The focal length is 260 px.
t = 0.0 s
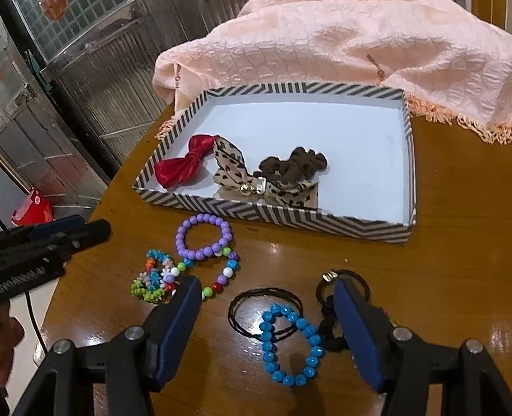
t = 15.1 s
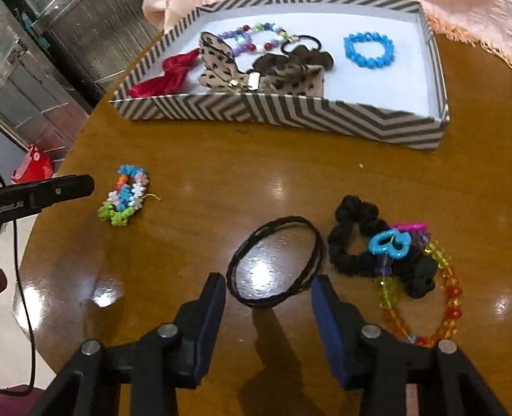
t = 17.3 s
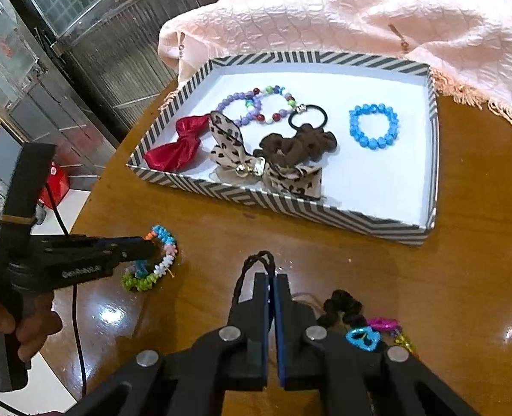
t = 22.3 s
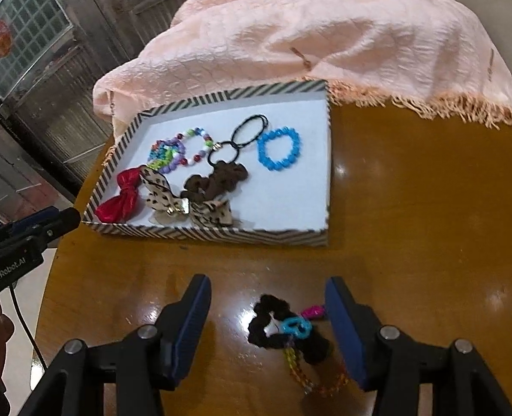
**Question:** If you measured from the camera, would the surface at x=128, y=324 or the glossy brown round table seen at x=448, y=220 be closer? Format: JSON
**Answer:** {"estimate": "glossy brown round table seen at x=448, y=220"}

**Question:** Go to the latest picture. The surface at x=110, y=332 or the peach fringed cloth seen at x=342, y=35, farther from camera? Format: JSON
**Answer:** {"estimate": "peach fringed cloth seen at x=342, y=35"}

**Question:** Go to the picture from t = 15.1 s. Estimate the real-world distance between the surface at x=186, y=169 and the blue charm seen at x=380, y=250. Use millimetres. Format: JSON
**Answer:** {"estimate_mm": 165}

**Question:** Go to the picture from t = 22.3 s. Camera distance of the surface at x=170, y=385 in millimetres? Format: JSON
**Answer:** {"estimate_mm": 63}

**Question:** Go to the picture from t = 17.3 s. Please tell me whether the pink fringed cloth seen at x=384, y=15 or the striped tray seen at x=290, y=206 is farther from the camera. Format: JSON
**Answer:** {"estimate": "pink fringed cloth"}

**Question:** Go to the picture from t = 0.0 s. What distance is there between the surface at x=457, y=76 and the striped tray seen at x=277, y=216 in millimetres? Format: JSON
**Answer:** {"estimate_mm": 343}

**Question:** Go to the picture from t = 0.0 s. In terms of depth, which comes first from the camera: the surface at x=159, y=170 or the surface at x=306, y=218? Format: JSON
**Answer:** {"estimate": "surface at x=306, y=218"}

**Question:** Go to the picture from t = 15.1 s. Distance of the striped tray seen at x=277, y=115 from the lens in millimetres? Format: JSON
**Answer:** {"estimate_mm": 194}

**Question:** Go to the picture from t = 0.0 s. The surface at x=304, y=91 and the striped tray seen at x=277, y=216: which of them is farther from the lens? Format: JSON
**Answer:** {"estimate": "surface at x=304, y=91"}

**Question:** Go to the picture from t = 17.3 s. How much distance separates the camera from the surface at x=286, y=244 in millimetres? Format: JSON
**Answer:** {"estimate_mm": 221}

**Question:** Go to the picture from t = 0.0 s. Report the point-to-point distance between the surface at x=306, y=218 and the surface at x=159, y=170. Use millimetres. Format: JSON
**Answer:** {"estimate_mm": 215}

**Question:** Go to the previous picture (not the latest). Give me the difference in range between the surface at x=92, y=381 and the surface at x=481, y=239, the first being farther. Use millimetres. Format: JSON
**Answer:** {"estimate_mm": 40}

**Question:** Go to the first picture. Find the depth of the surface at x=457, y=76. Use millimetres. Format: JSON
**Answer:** {"estimate_mm": 265}

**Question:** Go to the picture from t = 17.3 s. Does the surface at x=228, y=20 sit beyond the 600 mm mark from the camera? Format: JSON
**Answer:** {"estimate": false}

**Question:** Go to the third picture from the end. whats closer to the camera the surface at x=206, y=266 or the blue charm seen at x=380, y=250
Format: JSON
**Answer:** {"estimate": "blue charm seen at x=380, y=250"}

